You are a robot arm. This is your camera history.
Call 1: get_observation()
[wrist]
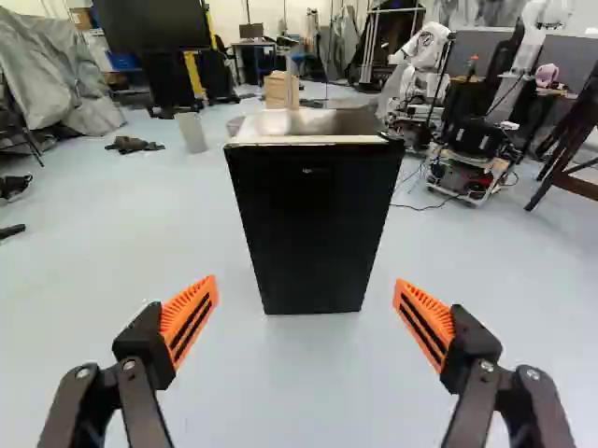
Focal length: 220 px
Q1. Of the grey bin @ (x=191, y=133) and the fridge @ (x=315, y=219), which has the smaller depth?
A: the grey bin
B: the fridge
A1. B: the fridge

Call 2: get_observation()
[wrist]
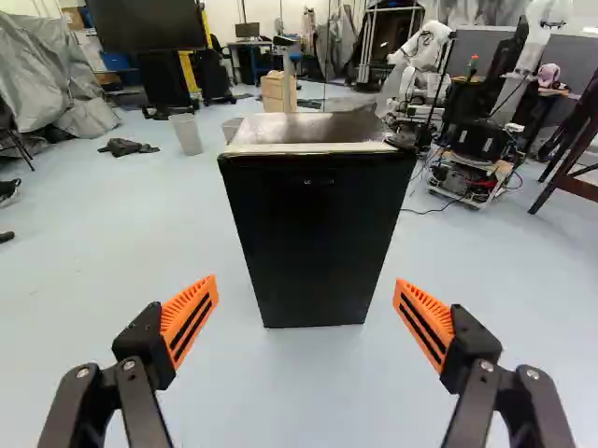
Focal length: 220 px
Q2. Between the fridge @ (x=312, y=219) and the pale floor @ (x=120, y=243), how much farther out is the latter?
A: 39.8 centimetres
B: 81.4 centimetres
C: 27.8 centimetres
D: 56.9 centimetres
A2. B: 81.4 centimetres

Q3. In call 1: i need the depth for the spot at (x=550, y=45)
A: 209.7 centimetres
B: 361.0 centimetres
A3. A: 209.7 centimetres

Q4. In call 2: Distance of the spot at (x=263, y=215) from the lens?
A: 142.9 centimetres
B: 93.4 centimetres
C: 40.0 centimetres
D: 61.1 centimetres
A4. D: 61.1 centimetres

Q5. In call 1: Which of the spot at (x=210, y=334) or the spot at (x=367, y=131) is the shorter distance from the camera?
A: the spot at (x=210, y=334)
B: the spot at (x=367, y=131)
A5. B: the spot at (x=367, y=131)

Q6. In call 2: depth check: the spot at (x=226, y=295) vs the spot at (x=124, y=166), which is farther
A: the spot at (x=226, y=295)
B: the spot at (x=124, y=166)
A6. B: the spot at (x=124, y=166)

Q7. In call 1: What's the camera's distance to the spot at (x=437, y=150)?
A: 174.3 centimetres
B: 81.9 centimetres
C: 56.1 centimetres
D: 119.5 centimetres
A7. A: 174.3 centimetres

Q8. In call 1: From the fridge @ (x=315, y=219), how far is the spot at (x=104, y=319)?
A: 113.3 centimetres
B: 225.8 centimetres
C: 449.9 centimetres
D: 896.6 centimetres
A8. A: 113.3 centimetres

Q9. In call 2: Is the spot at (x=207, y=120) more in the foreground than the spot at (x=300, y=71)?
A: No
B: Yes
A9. B: Yes

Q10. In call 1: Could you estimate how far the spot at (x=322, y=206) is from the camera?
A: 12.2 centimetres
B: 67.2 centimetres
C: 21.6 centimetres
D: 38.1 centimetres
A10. B: 67.2 centimetres

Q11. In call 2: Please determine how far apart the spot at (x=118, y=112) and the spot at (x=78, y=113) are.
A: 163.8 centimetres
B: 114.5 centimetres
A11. A: 163.8 centimetres

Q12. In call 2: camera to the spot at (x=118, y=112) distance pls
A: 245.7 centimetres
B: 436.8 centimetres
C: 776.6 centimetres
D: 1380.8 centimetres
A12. B: 436.8 centimetres

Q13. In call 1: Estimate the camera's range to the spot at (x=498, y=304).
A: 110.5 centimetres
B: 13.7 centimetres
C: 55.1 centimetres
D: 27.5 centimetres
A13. A: 110.5 centimetres

